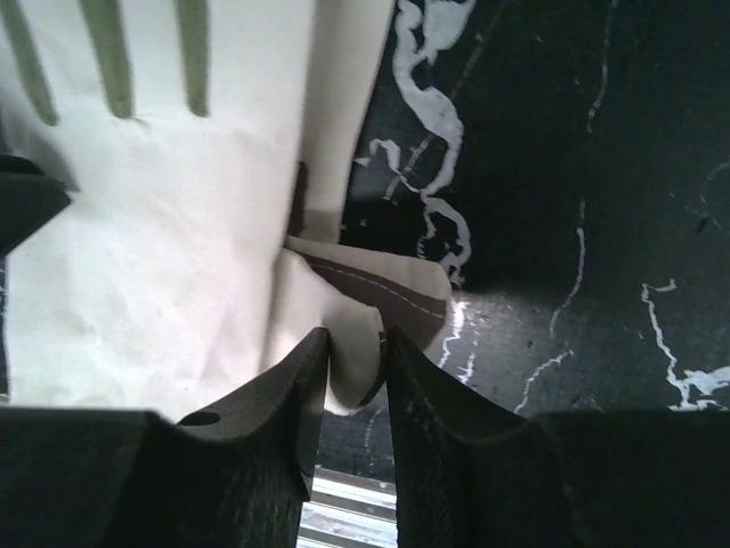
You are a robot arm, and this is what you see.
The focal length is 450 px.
Query: The surface at [483, 63] to the surface at [193, 385], how far? I need it in centimetres. No need to be exact.
Result: 17 cm.
Query: Straight-line distance, the surface at [302, 285] to the surface at [245, 412]? I need it in centimetres. No need to be exact.
Result: 8 cm.
Query: whats closer to the camera the surface at [245, 412] or the surface at [471, 343]
Result: The surface at [245, 412].
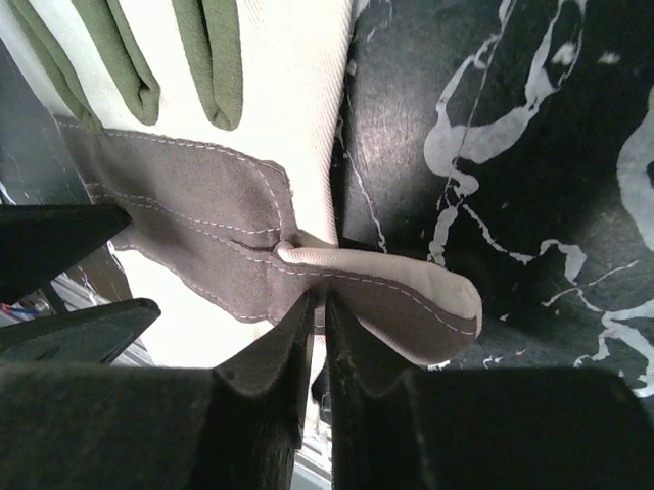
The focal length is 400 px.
Query: The surface at [111, 161] to the surface at [562, 67], how far? I need it in centimetres. No need to be exact.
Result: 16 cm.
Query: Straight-line distance, the surface at [410, 277] to the surface at [17, 89]? I need it in centimetres. No need to be exact.
Result: 19 cm.
Query: whats closer to the camera the surface at [562, 67] or the surface at [147, 224]
Result: The surface at [562, 67].
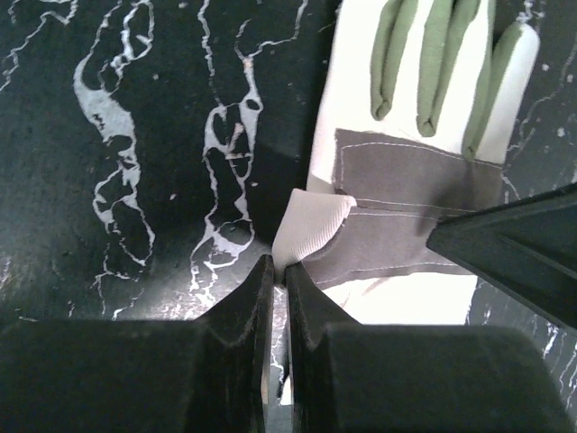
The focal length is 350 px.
Query: The surface at [484, 182] to the surface at [436, 40], how far? I need it in centimetres. No need to be exact.
Result: 9 cm.
Query: Straight-line distance, the surface at [169, 87] to the surface at [307, 158]? I need it in centimetres. No need to be exact.
Result: 7 cm.
Query: whats closer to the camera the surface at [504, 318] or the surface at [307, 158]
Result: The surface at [307, 158].
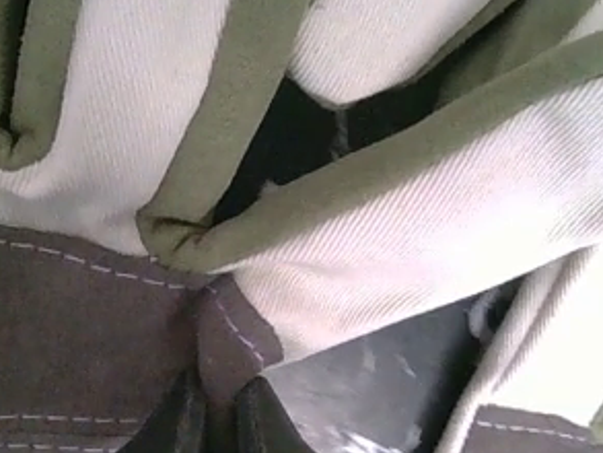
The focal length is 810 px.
Query: The surface at [287, 320] to the surface at [340, 408], how far? I need it in centimetres. No need to be exact.
Result: 3 cm.
Query: Straight-line distance, the surface at [476, 89] to the surface at [367, 349]? I need it in centimetres. No need to be exact.
Result: 5 cm.
Query: whats closer to the camera the surface at [340, 408] or the surface at [81, 188]
Result: The surface at [81, 188].
